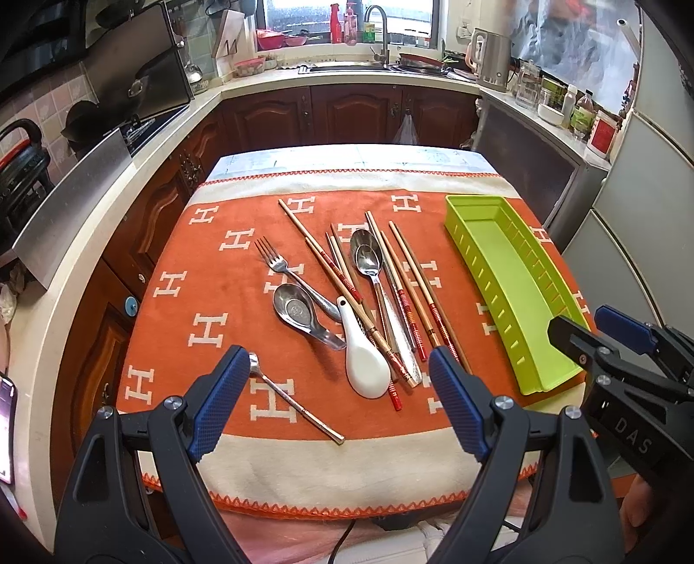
Seen from the camera, of the surface at (x=444, y=277) and the surface at (x=535, y=194) the further one is the surface at (x=535, y=194).
Measured point to point, the surface at (x=145, y=408) and the surface at (x=479, y=273) are 441 millimetres apart.
The depth of the surface at (x=387, y=185) is 458 millimetres.
The photo places the surface at (x=541, y=296) at a depth of 304 millimetres.
The surface at (x=145, y=408) sits 219 millimetres from the camera.
The distance from the surface at (x=535, y=194) to the surface at (x=541, y=296) is 626 millimetres.
Of the two, the surface at (x=321, y=89) and the surface at (x=479, y=273), the farther is the surface at (x=321, y=89).
